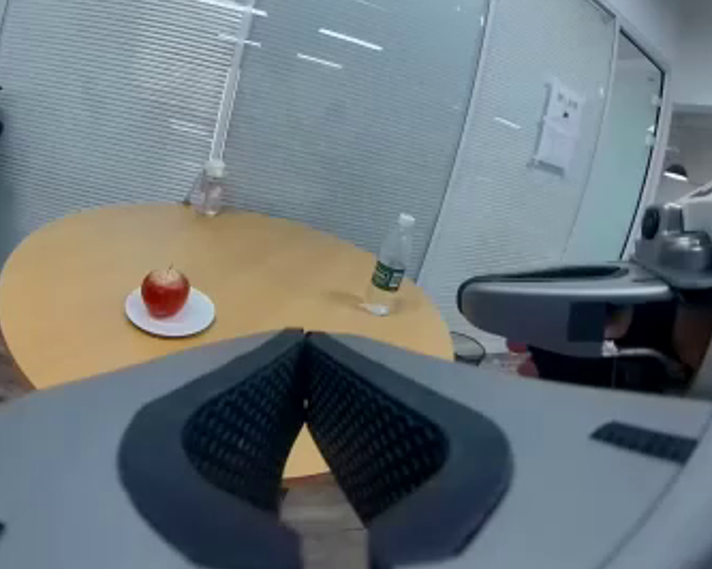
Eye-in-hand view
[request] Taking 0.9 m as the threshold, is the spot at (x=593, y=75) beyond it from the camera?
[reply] yes
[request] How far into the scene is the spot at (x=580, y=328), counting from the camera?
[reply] about 14.4 cm
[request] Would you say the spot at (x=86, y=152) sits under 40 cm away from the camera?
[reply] no
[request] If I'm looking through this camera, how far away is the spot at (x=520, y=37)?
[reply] about 127.0 cm
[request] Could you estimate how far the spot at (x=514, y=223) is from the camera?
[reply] about 175.6 cm
